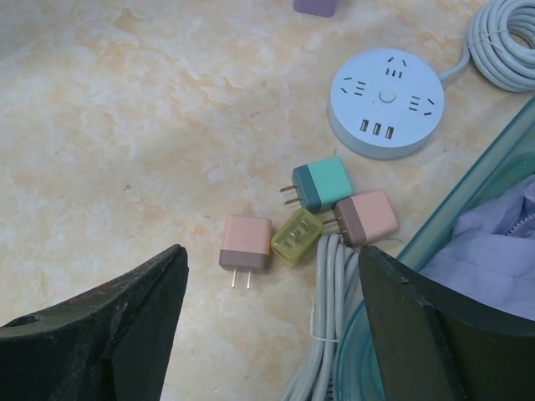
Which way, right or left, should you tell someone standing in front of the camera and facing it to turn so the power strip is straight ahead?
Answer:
left
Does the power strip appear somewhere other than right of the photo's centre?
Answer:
no
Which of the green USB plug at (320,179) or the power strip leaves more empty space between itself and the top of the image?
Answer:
the green USB plug
